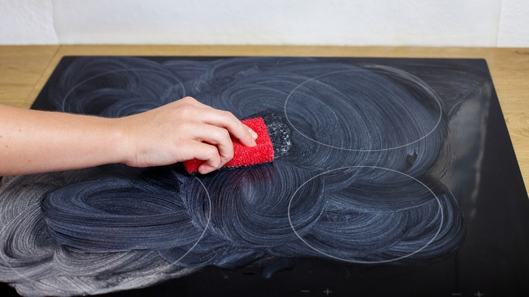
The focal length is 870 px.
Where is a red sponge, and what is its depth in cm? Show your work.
Position in the image: (244, 150)
Edges: (188, 172), (269, 139)
Apparent size = sqrt((269 - 188)^2 + (172 - 139)^2) = 87 px
Real size: about 9.9 cm
Depth = focal length * real size / apparent size = 870 * 9.9 / 87 = 99.0 cm
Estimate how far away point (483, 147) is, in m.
1.011
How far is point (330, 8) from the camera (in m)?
1.182
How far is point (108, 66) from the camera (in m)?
1.175
